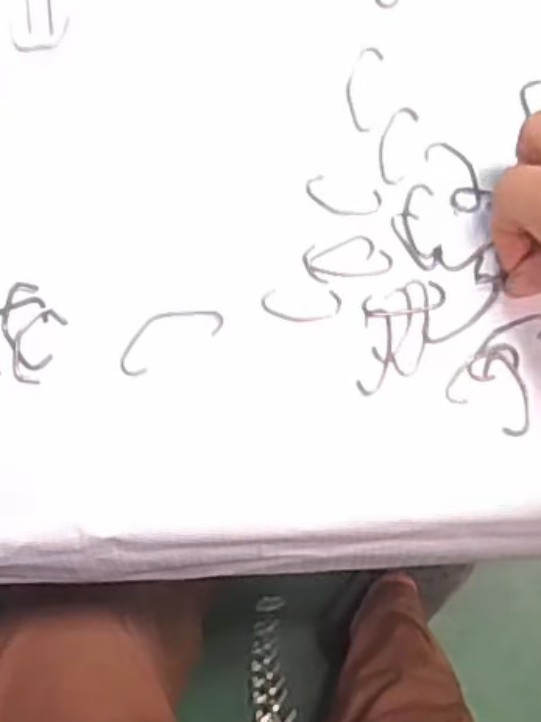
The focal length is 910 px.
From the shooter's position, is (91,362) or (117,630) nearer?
(91,362)

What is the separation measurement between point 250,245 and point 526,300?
0.113 meters

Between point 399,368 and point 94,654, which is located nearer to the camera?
point 399,368

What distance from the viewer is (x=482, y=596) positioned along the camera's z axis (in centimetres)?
107.6

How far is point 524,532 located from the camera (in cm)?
36.6

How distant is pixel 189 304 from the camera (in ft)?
1.229

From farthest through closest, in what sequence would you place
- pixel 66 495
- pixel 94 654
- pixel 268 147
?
pixel 94 654 → pixel 268 147 → pixel 66 495

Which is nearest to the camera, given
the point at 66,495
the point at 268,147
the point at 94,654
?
the point at 66,495

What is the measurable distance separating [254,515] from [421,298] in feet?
0.363

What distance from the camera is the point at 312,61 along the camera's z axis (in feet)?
1.309

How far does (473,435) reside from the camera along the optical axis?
0.364 metres

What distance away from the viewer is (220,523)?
0.360 m

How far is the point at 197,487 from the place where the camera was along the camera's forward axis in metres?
0.361

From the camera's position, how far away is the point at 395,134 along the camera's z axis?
15.44 inches

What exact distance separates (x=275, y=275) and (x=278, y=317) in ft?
0.059

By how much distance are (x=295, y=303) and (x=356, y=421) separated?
0.055 m

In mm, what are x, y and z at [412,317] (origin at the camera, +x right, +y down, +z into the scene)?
(57, -17, 374)

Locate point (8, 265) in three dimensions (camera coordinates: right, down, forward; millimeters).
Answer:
(-109, -39, 376)

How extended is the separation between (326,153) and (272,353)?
88 mm

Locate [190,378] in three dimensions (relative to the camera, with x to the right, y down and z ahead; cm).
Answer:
(-3.2, 0.7, 36.6)

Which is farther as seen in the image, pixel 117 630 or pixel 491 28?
pixel 117 630

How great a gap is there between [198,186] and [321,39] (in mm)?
82

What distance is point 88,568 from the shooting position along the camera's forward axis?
37.2 cm
